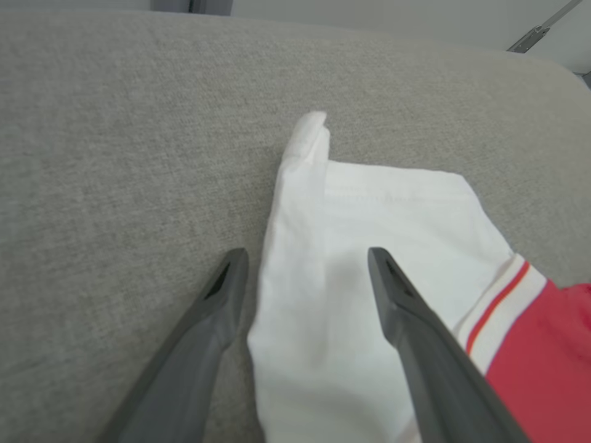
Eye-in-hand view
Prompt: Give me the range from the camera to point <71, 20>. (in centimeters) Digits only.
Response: 12.0

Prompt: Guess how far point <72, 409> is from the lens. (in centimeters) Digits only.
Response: 7.1

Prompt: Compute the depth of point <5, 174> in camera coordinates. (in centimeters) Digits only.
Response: 8.6

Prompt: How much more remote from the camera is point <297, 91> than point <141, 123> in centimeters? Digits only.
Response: 4.2

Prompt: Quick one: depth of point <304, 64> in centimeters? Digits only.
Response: 16.5

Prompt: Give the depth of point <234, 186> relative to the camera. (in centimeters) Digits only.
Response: 11.3

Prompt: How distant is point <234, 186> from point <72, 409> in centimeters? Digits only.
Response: 7.8

